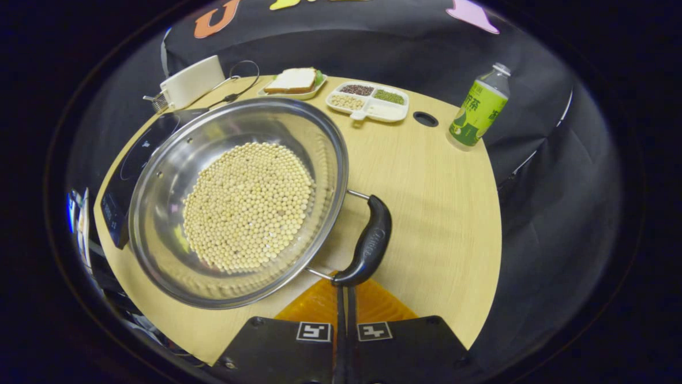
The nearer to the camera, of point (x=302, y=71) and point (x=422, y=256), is point (x=422, y=256).
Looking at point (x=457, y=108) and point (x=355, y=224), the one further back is point (x=457, y=108).
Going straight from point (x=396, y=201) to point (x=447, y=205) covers 0.074 m.
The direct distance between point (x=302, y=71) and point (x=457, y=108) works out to 0.423 m.
